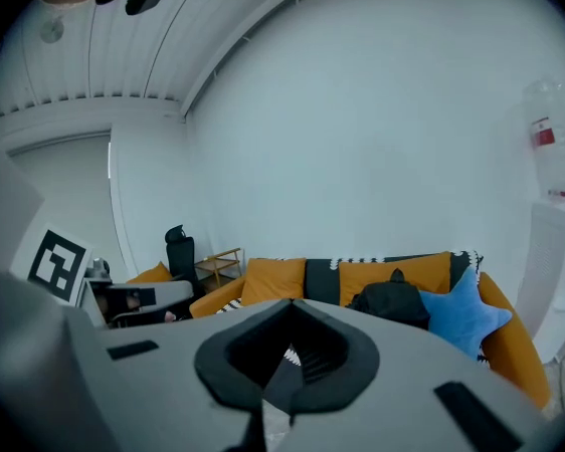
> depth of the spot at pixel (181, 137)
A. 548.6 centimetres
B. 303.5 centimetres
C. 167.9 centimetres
C
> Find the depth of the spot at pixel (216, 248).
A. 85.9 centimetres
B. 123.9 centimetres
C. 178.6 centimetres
C
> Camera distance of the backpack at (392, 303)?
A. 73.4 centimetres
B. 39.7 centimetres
B
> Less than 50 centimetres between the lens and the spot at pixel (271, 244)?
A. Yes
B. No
B
